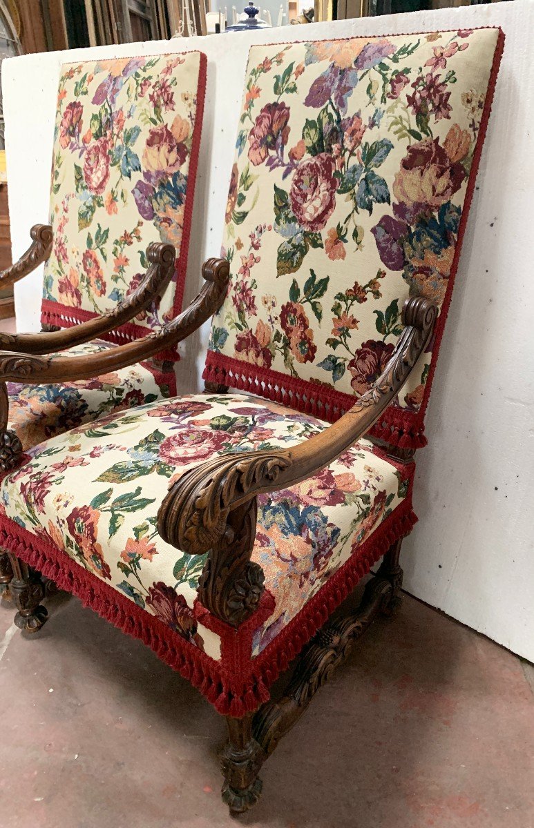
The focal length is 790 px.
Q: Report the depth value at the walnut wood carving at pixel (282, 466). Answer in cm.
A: about 111.2 cm
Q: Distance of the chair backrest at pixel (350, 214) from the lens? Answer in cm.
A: about 143.5 cm
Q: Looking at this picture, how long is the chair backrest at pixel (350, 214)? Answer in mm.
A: about 713 mm
